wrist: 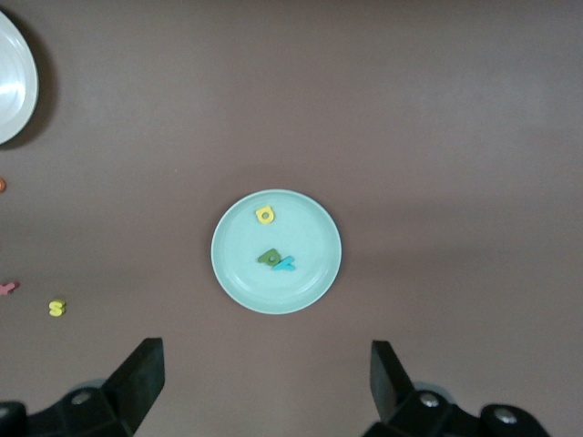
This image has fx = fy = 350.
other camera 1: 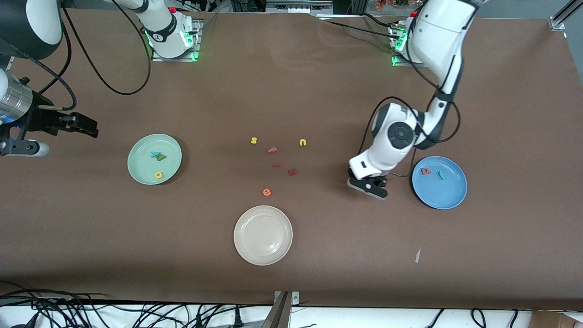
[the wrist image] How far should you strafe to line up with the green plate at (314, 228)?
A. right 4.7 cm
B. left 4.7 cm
A
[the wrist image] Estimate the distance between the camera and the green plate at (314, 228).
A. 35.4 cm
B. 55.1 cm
B
